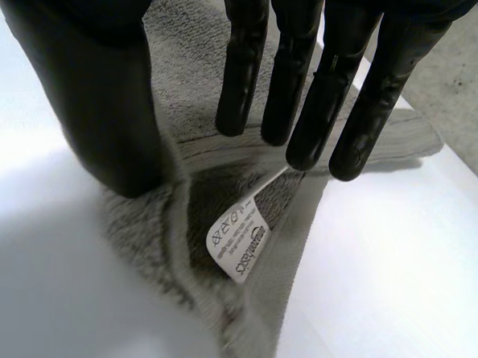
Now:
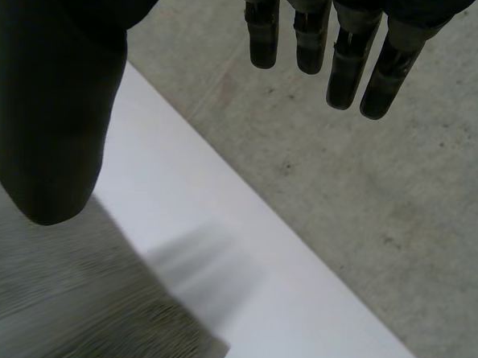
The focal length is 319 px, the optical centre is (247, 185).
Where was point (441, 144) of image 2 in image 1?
out of view
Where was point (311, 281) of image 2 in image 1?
out of view
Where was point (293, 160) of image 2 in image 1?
[467, 77]
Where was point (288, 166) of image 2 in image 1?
[460, 83]
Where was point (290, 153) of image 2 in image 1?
[464, 69]
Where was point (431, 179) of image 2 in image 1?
out of view
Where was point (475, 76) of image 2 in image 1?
out of view
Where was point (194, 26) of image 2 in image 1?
out of view
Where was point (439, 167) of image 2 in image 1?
out of view
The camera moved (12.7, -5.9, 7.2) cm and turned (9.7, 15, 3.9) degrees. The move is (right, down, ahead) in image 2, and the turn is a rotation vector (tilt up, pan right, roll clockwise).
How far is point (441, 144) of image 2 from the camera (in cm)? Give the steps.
Same point in image 1: out of view, so can't triangulate
Depth: about 46.1 cm
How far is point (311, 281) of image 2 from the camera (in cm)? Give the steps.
Same point in image 1: out of view, so can't triangulate
Depth: about 48.2 cm
